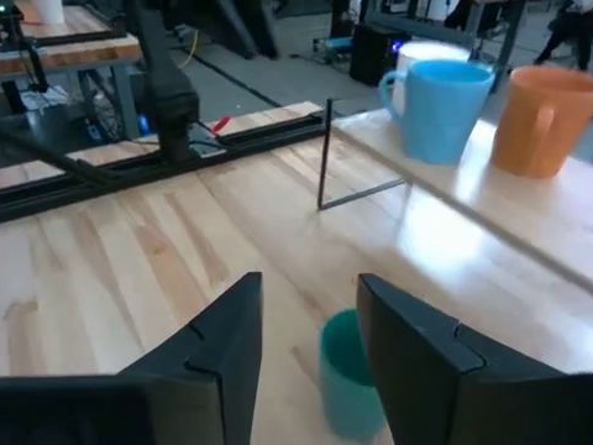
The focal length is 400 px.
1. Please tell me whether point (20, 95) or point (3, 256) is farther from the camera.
Point (20, 95).
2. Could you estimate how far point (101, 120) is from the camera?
~232.6cm.
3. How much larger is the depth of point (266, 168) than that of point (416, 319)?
~65.2cm.
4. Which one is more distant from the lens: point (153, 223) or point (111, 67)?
Point (111, 67).
